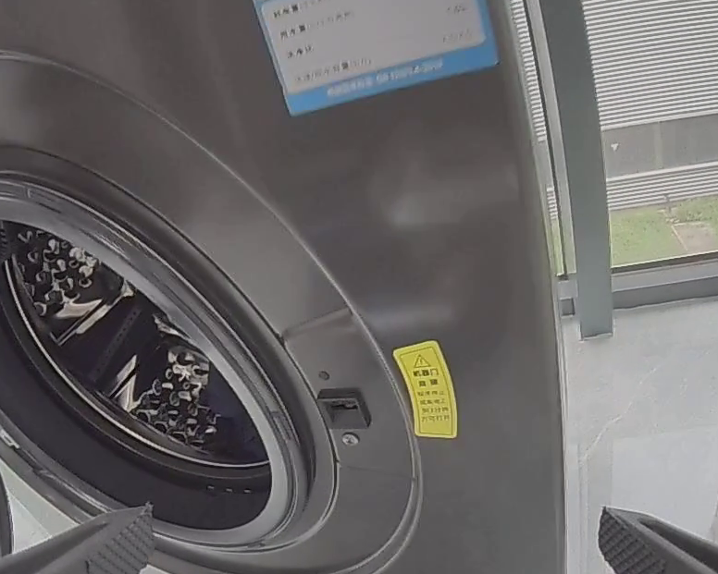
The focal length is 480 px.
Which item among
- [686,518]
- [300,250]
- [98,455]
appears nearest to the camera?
[300,250]

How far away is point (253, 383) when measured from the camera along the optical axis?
234 millimetres

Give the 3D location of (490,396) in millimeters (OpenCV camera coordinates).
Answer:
(55, 46, 194)

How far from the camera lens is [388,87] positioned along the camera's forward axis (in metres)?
0.140

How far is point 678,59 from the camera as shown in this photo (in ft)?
2.255

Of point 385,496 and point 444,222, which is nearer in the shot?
point 444,222

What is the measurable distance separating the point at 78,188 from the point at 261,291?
0.335 ft

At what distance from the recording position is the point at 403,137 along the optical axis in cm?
14.7

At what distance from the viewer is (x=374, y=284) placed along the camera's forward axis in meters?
0.180

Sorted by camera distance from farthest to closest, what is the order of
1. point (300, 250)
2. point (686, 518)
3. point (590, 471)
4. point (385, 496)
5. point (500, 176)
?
point (590, 471), point (686, 518), point (385, 496), point (300, 250), point (500, 176)

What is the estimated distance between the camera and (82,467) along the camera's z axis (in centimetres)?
39.5

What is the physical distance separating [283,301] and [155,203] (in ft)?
0.227

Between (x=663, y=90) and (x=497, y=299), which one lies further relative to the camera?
(x=663, y=90)

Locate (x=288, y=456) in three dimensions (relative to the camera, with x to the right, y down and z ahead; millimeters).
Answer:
(-40, 95, 261)

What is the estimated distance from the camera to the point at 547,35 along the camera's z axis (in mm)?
649

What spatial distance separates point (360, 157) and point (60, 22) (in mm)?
131

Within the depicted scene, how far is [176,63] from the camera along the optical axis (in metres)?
0.152

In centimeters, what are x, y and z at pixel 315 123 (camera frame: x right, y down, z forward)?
(-1.4, -5.4, 15.2)

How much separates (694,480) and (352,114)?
27.75 inches

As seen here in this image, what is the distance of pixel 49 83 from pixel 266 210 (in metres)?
0.111

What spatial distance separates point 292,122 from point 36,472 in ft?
1.562

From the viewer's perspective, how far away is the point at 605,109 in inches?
30.12
